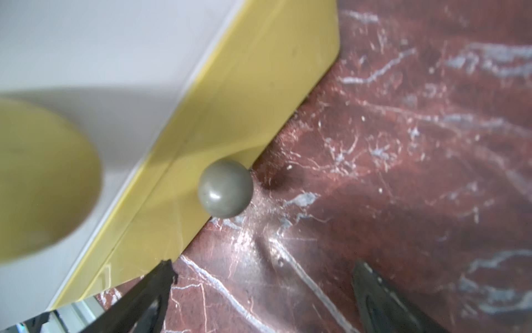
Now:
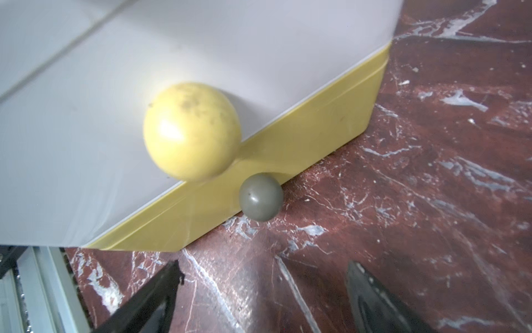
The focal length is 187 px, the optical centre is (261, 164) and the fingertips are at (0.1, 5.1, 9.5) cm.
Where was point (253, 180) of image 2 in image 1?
[207, 174]
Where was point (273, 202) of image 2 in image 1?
[239, 191]
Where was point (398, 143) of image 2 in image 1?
[384, 57]
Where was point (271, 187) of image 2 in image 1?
[232, 174]
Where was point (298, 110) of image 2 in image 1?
[214, 65]
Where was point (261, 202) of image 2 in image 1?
[224, 196]
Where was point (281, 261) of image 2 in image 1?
[277, 243]
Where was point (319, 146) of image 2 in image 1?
[280, 100]
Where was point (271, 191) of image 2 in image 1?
[233, 179]
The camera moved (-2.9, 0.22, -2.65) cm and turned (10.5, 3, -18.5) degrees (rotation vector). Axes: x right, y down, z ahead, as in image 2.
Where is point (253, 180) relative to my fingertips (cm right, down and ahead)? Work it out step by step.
Same point in image 1: (207, 174)
Lens distortion: small
Without the rotation = (207, 174) rotated by (-10.5, -3, 18.5) degrees = (189, 189)
Parallax in x = 189 - 253 = -64 px
Pixels from centre = 189 - 261 = -72 px
Depth = (focal length · move right - pixels from centre · move ahead) / parallax = (187 · (-2.9) - (-72) · (-2.65)) / (-64) = (-542.3 - 190.8) / (-64) = -733.1 / (-64) = 11.5 cm
Right of the camera = (x - centre x) · depth / focal length = (253 - 261) · 11.5 / 187 = -0.5 cm
Down from the camera = (y - centre y) · depth / focal length = (180 - 164) · 11.5 / 187 = 1.0 cm
From the fingertips = (right, down, depth) - fingertips = (-0.5, 1.0, 11.5) - (0.1, 5.1, 9.5) = (-0.6, -4.1, 2.0) cm
Between the fingers? no
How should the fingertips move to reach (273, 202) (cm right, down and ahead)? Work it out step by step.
Same point in image 1: (239, 191)
Lens distortion: small
Without the rotation = (239, 191) rotated by (-10.5, -3, 18.5) degrees = (215, 217)
Parallax in x = 215 - 273 = -58 px
Pixels from centre = 215 - 261 = -46 px
Depth = (focal length · move right - pixels from centre · move ahead) / parallax = (187 · (-2.9) - (-46) · (-2.65)) / (-58) = (-542.3 - 121.9) / (-58) = -664.2 / (-58) = 11.5 cm
Right of the camera = (x - centre x) · depth / focal length = (273 - 261) · 11.5 / 187 = 0.7 cm
Down from the camera = (y - centre y) · depth / focal length = (202 - 164) · 11.5 / 187 = 2.3 cm
From the fingertips = (right, down, depth) - fingertips = (0.7, 2.3, 11.5) - (0.1, 5.1, 9.5) = (0.6, -2.8, 2.0) cm
Between the fingers? no
